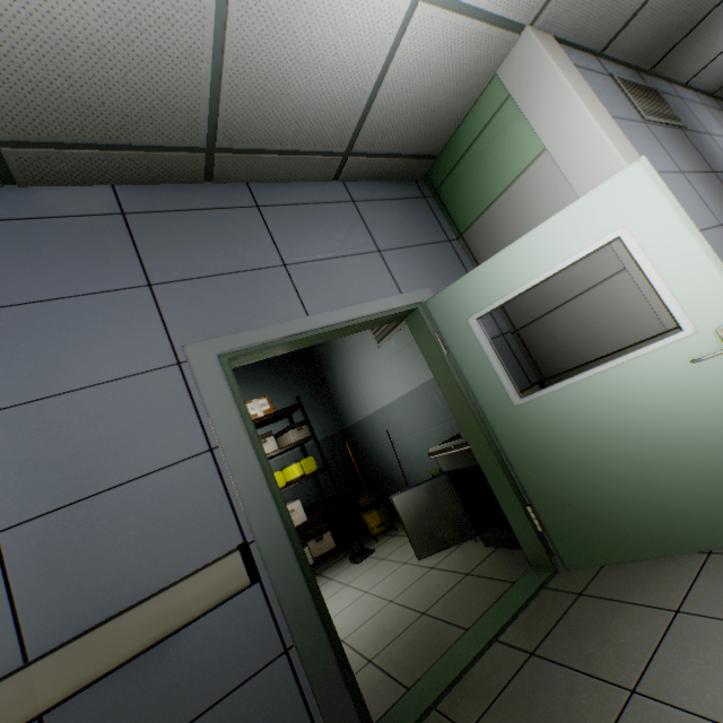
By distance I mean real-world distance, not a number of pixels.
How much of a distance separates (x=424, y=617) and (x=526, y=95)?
3.77 m

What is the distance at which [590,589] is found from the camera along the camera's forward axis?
2.12m

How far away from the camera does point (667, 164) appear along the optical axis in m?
2.65

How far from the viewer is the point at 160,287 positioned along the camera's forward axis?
2025 mm

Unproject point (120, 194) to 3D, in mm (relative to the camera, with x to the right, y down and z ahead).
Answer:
(-1422, -982, 2131)

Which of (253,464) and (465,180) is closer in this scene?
(253,464)

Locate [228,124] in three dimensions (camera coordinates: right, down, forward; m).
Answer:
(-0.77, -1.38, 2.10)

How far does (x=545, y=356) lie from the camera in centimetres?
295

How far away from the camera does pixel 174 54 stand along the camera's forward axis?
1.67 meters

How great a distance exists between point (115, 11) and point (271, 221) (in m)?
1.21

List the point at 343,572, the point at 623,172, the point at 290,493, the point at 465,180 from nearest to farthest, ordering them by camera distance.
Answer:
the point at 623,172
the point at 465,180
the point at 343,572
the point at 290,493

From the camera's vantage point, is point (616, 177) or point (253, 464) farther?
point (616, 177)

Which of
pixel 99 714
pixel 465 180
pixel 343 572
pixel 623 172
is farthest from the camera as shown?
pixel 343 572

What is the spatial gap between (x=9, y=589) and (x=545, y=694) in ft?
7.34

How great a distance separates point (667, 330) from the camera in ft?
7.24

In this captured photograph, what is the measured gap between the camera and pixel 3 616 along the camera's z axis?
1.33 metres

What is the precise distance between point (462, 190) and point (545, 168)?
73cm

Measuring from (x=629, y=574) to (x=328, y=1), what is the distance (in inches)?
135

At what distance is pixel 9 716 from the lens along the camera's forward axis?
1.21 metres

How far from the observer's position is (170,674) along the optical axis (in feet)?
4.77

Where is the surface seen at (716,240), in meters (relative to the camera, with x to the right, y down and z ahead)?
(2.42, -0.83, 2.46)

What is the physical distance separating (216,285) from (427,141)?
213 centimetres
